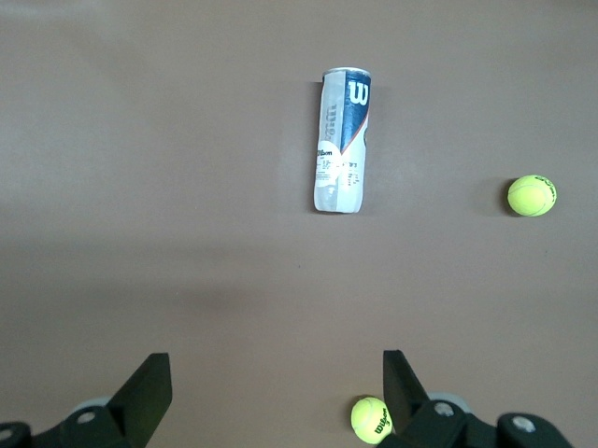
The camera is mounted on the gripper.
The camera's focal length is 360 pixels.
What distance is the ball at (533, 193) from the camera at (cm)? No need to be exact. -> 56
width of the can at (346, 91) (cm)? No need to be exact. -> 7
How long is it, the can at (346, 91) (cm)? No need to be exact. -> 21
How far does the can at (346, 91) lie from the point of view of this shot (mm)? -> 523
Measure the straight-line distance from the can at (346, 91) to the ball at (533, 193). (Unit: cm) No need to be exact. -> 33
